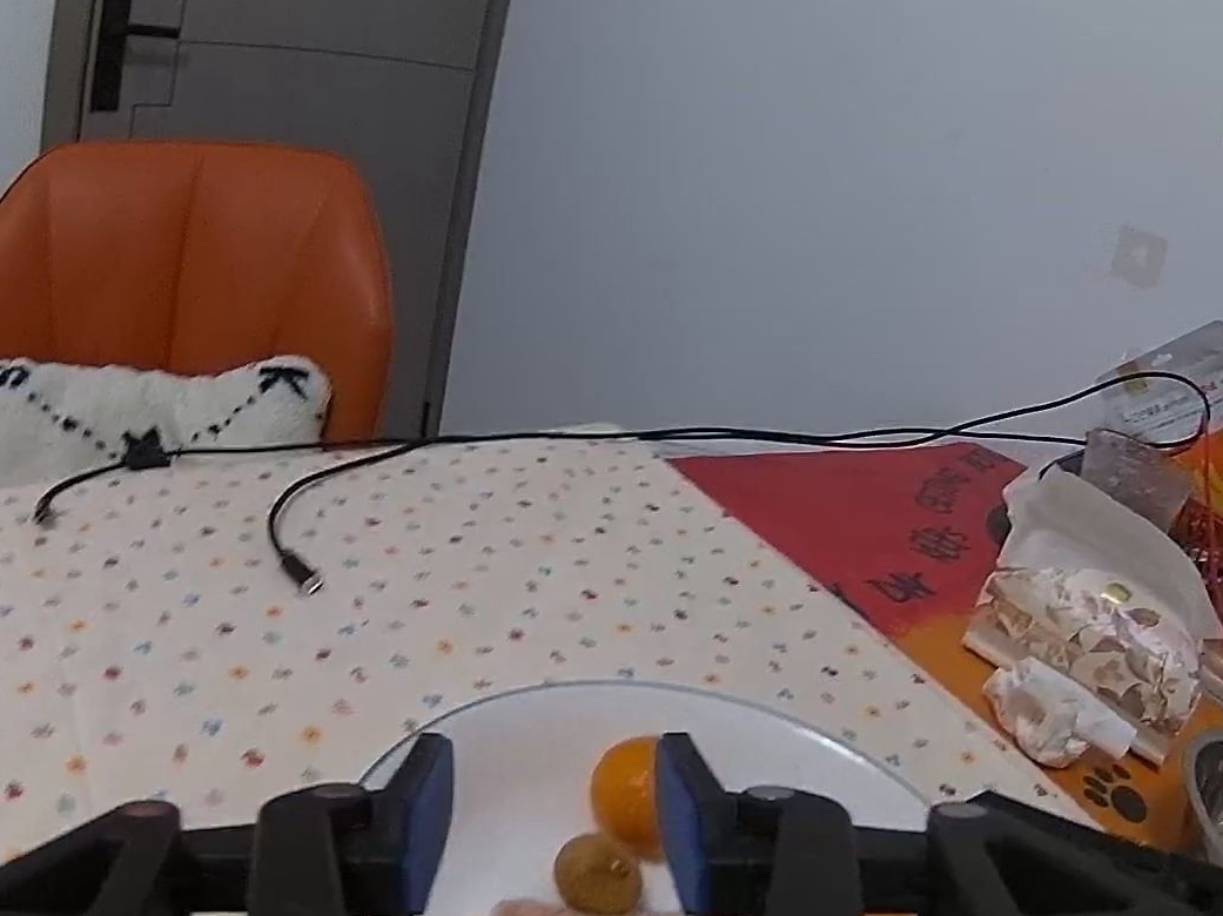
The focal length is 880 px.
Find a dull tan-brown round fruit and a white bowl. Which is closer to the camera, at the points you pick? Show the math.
Dull tan-brown round fruit: at (596, 879), depth: about 24.2 cm
White bowl: at (530, 746), depth: about 28.3 cm
Comparison: 24.2 < 28.3
Closer: dull tan-brown round fruit
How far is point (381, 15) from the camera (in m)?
1.416
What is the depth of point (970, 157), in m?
0.815
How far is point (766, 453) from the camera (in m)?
0.679
